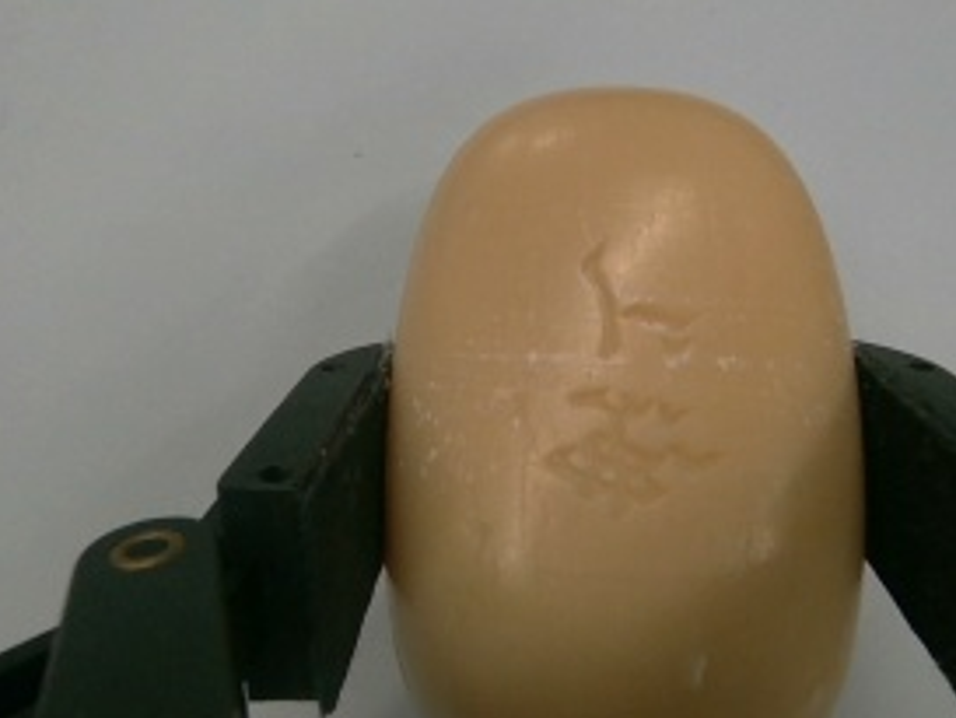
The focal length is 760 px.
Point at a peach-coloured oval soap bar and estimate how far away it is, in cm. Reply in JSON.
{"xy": [625, 492], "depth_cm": 7.5}
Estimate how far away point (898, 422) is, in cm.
8.2
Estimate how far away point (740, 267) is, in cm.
8.3
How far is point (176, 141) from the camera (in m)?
0.16
